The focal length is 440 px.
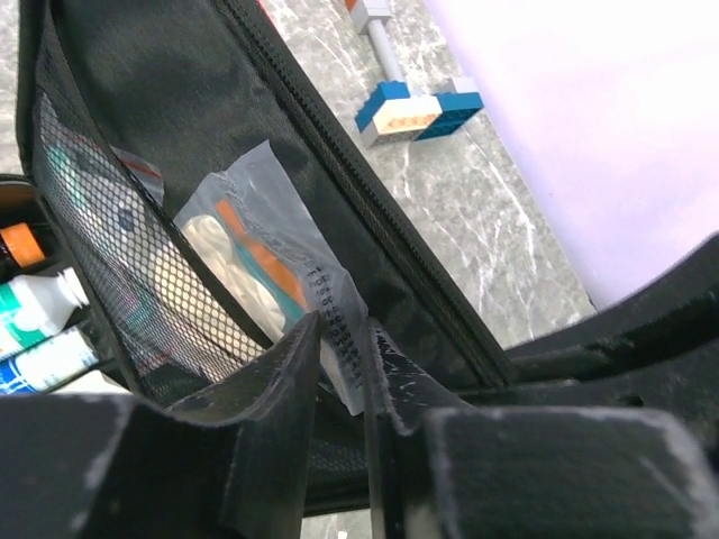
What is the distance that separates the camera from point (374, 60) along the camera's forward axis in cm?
51.8

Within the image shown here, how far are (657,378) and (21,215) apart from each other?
0.371 meters

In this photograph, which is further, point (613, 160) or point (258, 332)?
point (613, 160)

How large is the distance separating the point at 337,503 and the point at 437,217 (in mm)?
355

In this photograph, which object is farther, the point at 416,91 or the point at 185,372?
the point at 416,91

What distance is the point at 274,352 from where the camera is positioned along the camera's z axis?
110mm

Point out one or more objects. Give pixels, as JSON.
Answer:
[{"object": "clear packet", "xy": [253, 226]}]

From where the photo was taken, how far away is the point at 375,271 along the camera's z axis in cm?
13.4

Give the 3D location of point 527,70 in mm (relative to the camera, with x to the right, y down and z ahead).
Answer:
(215, -256, 553)

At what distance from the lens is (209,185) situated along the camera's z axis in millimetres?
146

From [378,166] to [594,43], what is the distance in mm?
276

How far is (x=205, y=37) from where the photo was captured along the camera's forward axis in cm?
12.0

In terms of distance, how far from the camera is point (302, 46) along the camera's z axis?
0.480 m

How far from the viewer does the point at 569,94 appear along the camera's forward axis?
52.6 centimetres

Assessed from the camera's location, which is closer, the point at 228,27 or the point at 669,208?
the point at 228,27

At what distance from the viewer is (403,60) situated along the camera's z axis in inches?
21.27

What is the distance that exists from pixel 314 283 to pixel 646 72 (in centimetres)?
49.3

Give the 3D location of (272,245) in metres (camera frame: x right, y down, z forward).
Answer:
(-0.028, -0.009, 0.143)
